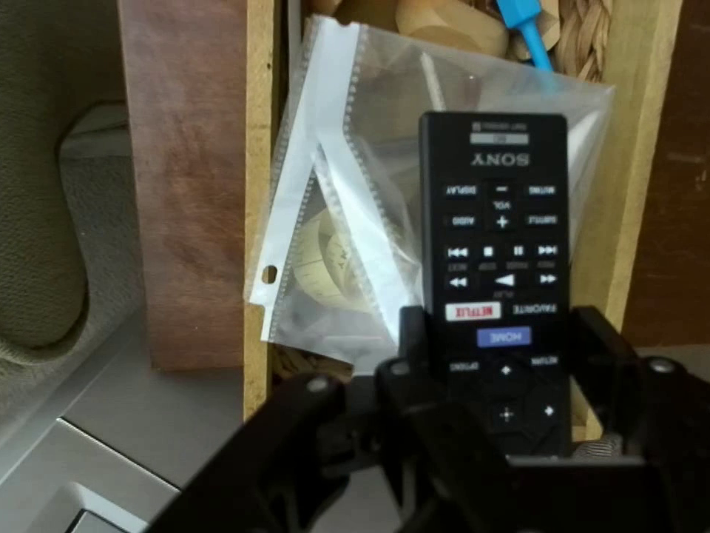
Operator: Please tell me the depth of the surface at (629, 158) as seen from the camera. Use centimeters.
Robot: 25.5 centimeters, roughly.
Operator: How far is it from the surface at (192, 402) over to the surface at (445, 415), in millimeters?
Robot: Around 329 millimeters.
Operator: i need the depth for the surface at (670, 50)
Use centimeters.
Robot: Depth: 24.6 centimeters.
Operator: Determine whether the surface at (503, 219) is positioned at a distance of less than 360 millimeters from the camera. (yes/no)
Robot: Yes
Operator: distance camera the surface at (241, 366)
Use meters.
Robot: Somewhere near 0.392 meters.
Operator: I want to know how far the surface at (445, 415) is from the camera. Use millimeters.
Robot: It's 98 millimeters away.
